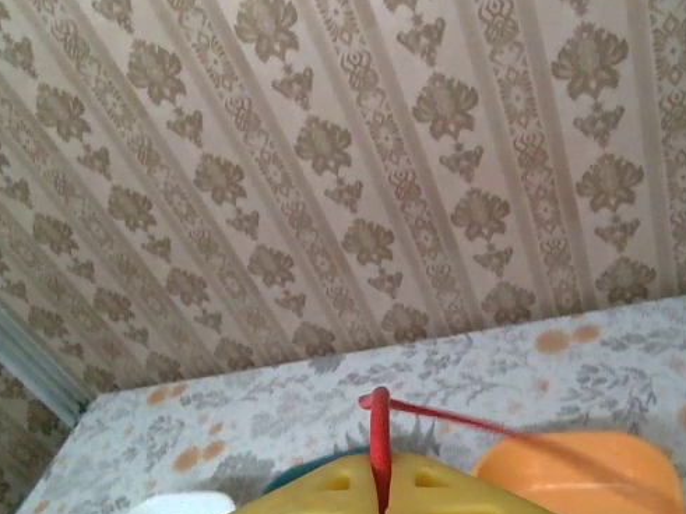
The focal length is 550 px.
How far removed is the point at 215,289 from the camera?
778 millimetres

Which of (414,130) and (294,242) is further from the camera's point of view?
(294,242)

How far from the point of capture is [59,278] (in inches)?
32.63

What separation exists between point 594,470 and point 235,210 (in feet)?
1.602

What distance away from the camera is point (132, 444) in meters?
0.806

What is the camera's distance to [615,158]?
1.806 ft

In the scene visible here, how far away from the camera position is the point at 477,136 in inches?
22.41

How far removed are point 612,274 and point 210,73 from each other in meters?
0.509

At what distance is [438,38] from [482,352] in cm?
36.7

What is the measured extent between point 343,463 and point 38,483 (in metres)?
0.921

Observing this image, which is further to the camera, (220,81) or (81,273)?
(81,273)

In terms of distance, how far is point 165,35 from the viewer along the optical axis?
577mm

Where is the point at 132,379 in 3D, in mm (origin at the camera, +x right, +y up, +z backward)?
(-359, -209, -941)

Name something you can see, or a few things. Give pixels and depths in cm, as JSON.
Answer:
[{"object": "orange tray", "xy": [594, 486], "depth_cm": 46.3}]

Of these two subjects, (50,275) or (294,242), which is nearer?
(294,242)

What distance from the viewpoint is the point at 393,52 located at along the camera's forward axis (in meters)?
0.538

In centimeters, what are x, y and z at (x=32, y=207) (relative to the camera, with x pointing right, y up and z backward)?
(-41.6, 6.6, -75.5)

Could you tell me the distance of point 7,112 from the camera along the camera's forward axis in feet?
2.204
